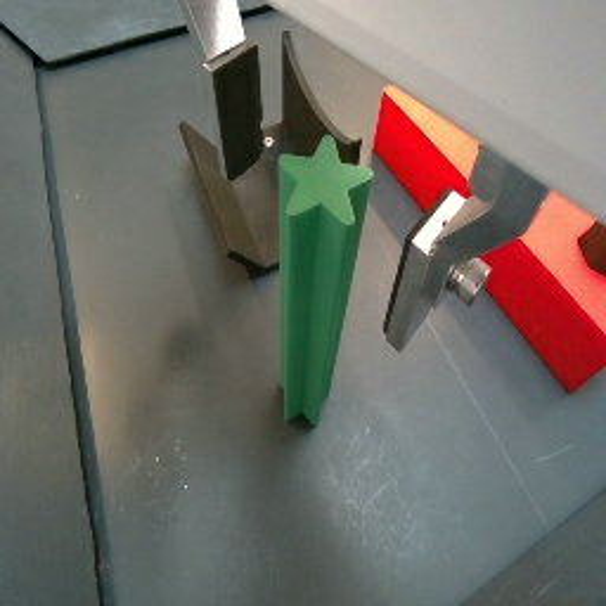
nearer item, the point at (185, 278) vs the point at (330, 578) - the point at (330, 578)
depth of the point at (469, 332) - 11 inches
far object the point at (76, 311) vs the point at (401, 505) - the point at (76, 311)
the point at (543, 313) distance from lens - 10 inches
distance the point at (469, 332) to the point at (185, 278) - 9 inches
